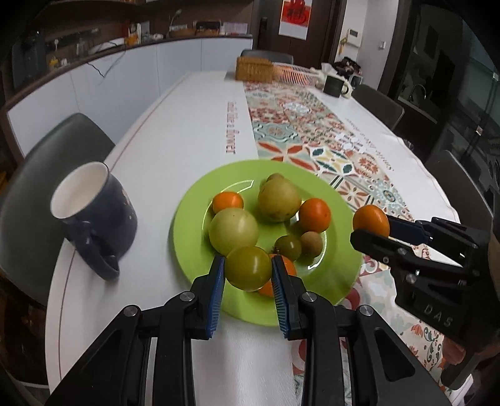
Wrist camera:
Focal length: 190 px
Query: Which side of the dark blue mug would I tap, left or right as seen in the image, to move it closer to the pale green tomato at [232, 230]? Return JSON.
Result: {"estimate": "left"}
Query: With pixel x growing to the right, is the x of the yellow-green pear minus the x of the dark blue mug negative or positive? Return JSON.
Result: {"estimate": "positive"}
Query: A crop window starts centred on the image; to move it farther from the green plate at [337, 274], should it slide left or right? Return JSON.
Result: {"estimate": "left"}
